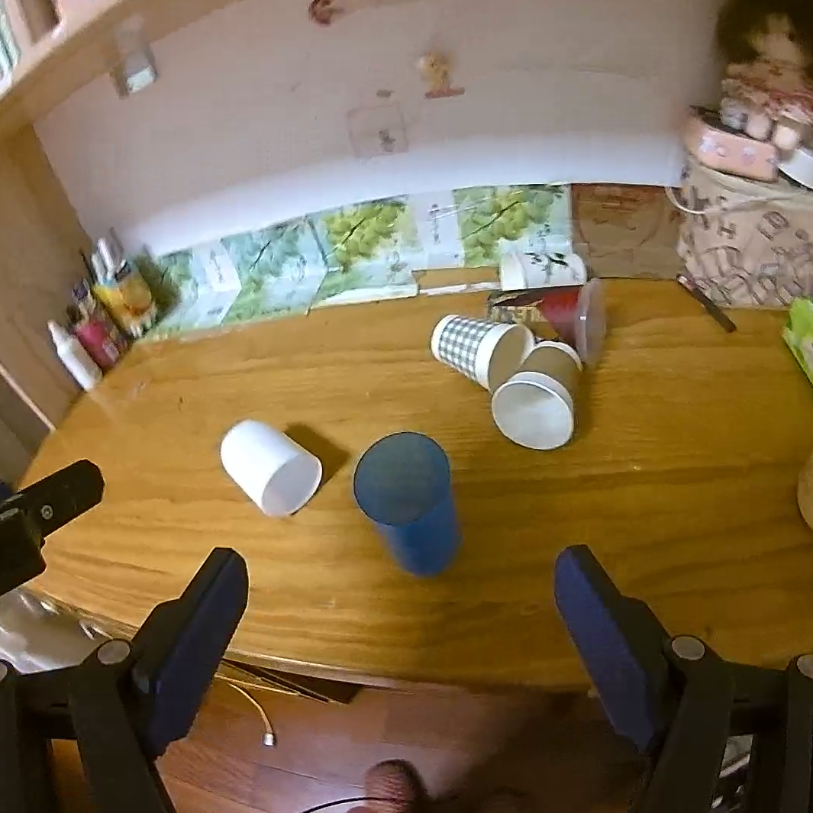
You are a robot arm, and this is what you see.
(1) Compared to 10 centimetres, is the blue plastic cup wider?
Solution: no
(2) Tell me the distance between the camera and the patterned bag.
Solution: 39.6 centimetres
(3) Let me check the distance from the patterned bag @ [753, 243] to the blue plastic cup @ [401, 478].
Solution: 47.8 centimetres
